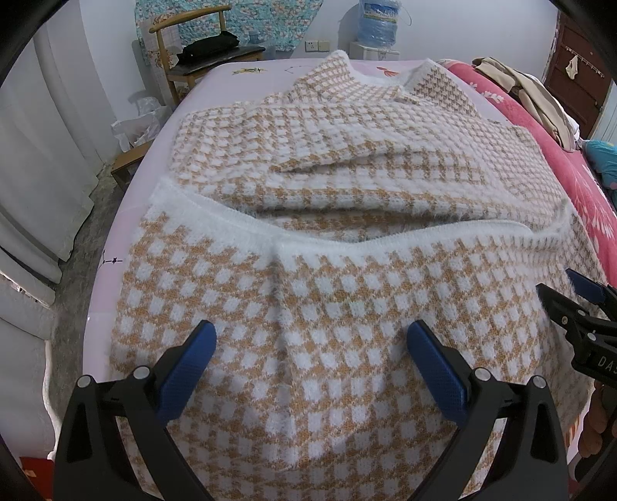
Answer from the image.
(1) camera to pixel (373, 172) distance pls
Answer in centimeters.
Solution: about 14.6 centimeters
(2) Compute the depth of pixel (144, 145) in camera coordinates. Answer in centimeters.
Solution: about 75.3 centimeters
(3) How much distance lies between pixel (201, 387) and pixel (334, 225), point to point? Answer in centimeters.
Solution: about 11.2 centimeters
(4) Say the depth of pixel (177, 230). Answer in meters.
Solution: about 0.114 meters
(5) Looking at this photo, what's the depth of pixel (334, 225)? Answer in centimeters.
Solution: about 13.5 centimeters
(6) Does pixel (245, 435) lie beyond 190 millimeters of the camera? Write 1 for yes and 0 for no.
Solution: 0
